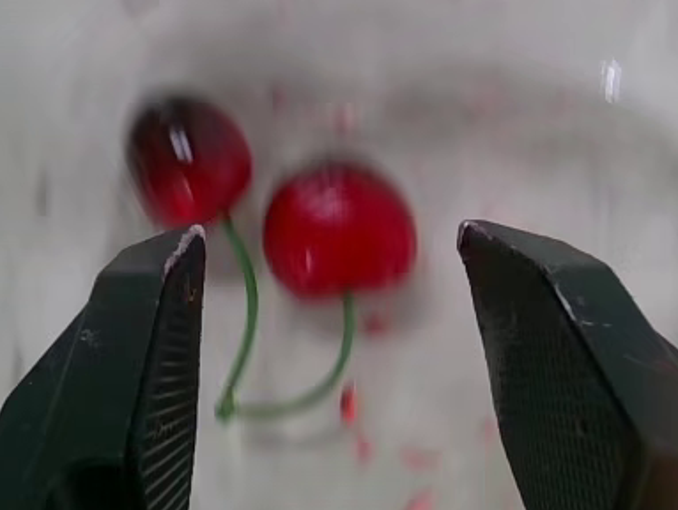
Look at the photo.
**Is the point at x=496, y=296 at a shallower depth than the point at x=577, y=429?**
Nope

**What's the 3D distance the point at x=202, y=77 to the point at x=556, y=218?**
The distance separating the point at x=202, y=77 and the point at x=556, y=218 is roughly 3.3in.

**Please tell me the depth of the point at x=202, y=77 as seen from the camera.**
The point at x=202, y=77 sits 5.9in from the camera.

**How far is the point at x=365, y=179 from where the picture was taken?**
The point at x=365, y=179 appears at a camera distance of 5.8in.

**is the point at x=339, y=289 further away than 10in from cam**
Nope

